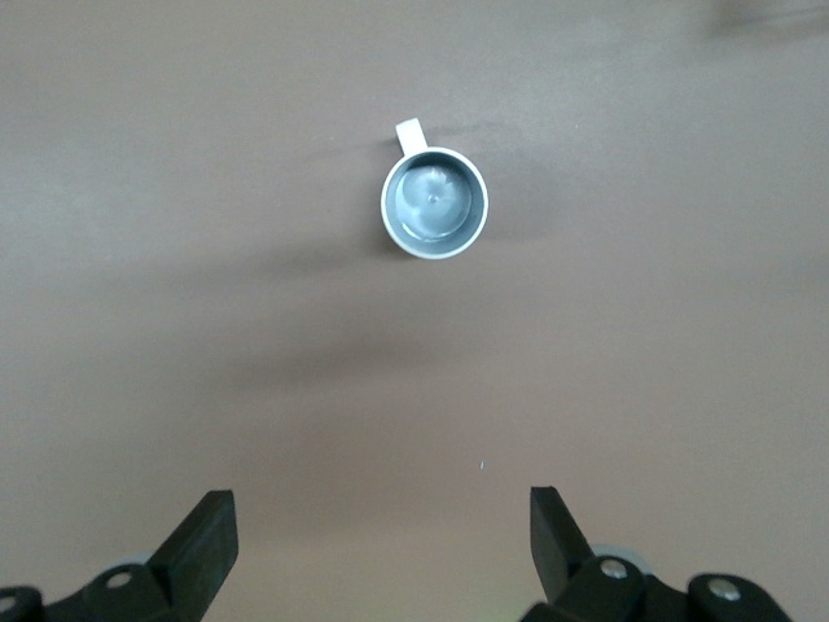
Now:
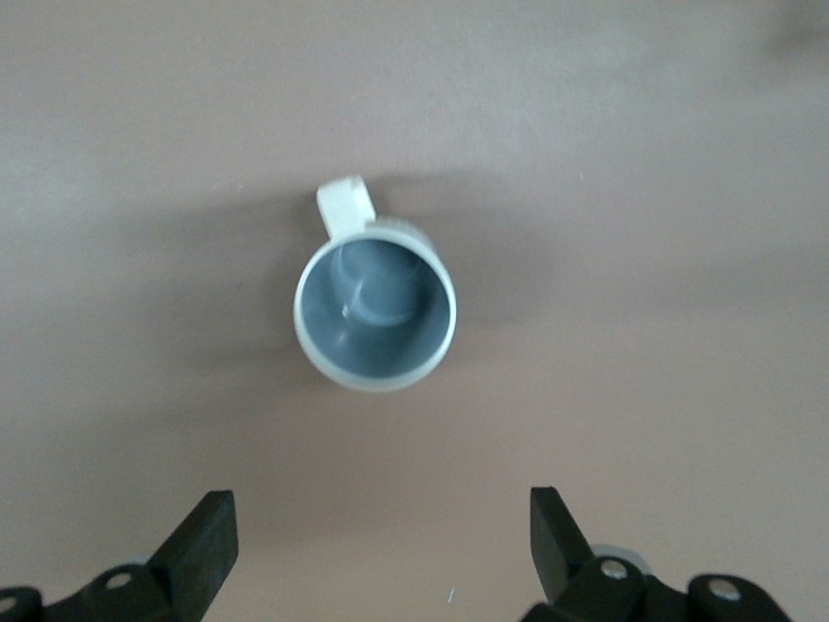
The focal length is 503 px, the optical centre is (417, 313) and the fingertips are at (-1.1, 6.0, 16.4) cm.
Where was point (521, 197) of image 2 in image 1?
[534, 144]
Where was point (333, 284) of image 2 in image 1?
[399, 205]
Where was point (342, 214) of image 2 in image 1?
[412, 143]
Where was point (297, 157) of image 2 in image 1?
[374, 114]
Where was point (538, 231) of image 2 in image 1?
[547, 169]
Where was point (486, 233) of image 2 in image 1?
[509, 170]
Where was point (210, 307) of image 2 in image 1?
[307, 227]
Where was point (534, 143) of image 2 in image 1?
[542, 103]
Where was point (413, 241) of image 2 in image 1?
[463, 159]
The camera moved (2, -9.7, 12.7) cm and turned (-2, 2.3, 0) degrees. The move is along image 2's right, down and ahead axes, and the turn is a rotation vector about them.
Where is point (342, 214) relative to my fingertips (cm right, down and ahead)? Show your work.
Match in image 1: (412, 143)
Lens distortion: small
Corrected for the turn = (412, 143) rotated by (2, -2.3, 0) degrees = (392, 123)
Shift in y = 123 - 214 = -91 px
Pixels from centre = 123 - 313 = -190 px
Depth = (focal length * move down - pixels from centre * move ahead) / shift = (503 * (-9.7) - (-190) * 12.7) / (-91) = (-4879.1 - (-2413)) / (-91) = -2466.1 / (-91) = 27.1 cm
Right of the camera = (x - centre x) * depth / focal length = (342 - 417) * 27.1 / 503 = -4.0 cm
Down from the camera = (y - centre y) * depth / focal length = (214 - 313) * 27.1 / 503 = -5.3 cm
From the fingertips = (right, down, depth) - fingertips = (-4.0, -5.3, 27.1) - (-1.1, 6.0, 16.4) = (-2.9, -11.3, 10.7) cm
Would the fingertips close on that exact spot? no
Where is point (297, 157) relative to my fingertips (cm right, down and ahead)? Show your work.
Match in image 1: (374, 114)
Lens distortion: small
Corrected for the turn = (374, 114) rotated by (2, -2.3, 0) degrees = (353, 92)
Shift in y = 92 - 157 = -65 px
Pixels from centre = 92 - 313 = -221 px
Depth = (focal length * move down - pixels from centre * move ahead) / shift = (503 * (-9.7) - (-221) * 12.7) / (-65) = (-4879.1 - (-2806.7)) / (-65) = -2072.4 / (-65) = 31.9 cm
Right of the camera = (x - centre x) * depth / focal length = (297 - 417) * 31.9 / 503 = -7.6 cm
Down from the camera = (y - centre y) * depth / focal length = (157 - 313) * 31.9 / 503 = -9.9 cm
From the fingertips = (right, down, depth) - fingertips = (-7.6, -9.9, 31.9) - (-1.1, 6.0, 16.4) = (-6.5, -15.9, 15.5) cm
Would the fingertips close on that exact spot? no
